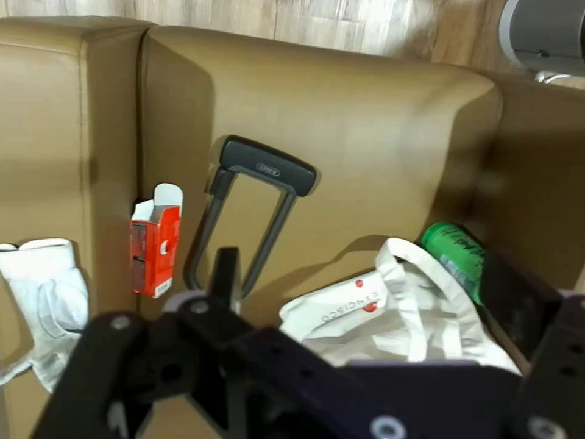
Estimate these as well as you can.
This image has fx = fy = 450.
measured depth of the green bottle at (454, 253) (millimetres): 706
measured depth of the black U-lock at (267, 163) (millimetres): 632
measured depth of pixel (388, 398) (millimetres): 82
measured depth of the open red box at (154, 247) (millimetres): 658
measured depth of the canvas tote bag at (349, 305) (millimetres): 747
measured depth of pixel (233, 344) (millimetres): 93
